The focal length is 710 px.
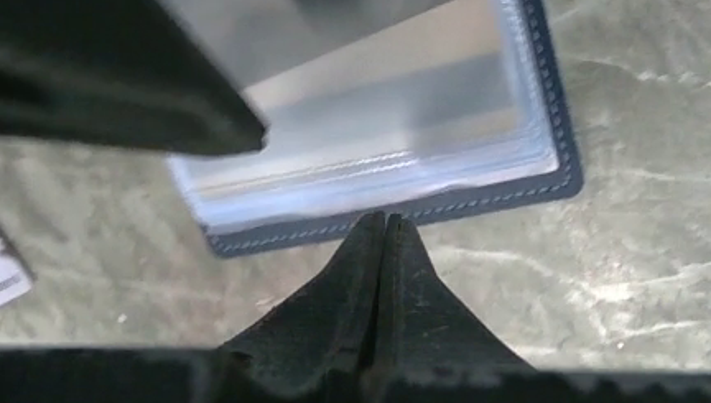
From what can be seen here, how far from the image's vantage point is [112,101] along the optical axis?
102 mm

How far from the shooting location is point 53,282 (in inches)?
8.98

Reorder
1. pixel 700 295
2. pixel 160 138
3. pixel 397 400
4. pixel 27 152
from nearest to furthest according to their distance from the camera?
pixel 397 400, pixel 160 138, pixel 700 295, pixel 27 152

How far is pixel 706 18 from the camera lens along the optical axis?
0.489 feet

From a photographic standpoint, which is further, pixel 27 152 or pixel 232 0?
pixel 27 152

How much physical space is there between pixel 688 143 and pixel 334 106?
85 millimetres

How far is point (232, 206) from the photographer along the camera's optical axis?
194 mm

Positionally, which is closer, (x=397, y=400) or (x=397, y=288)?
(x=397, y=400)

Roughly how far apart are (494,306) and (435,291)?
0.315ft

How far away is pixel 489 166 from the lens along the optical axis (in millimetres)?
175

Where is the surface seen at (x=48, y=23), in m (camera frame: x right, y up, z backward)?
(-0.030, 0.018, -0.072)

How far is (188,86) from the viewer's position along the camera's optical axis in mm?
102

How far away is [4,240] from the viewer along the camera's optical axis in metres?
0.225

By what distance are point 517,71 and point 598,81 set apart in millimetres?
19

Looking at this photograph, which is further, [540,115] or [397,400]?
[540,115]

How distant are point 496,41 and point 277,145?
0.199 ft

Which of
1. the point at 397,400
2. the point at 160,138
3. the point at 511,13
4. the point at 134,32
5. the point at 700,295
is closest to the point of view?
the point at 397,400

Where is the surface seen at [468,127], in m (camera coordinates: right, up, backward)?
(0.028, 0.018, -0.171)

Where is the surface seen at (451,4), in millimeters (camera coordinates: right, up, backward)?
(22, 45, -157)

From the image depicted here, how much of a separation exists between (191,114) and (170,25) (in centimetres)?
1.6

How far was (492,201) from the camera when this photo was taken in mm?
179

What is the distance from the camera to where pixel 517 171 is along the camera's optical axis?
0.570ft

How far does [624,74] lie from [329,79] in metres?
0.069
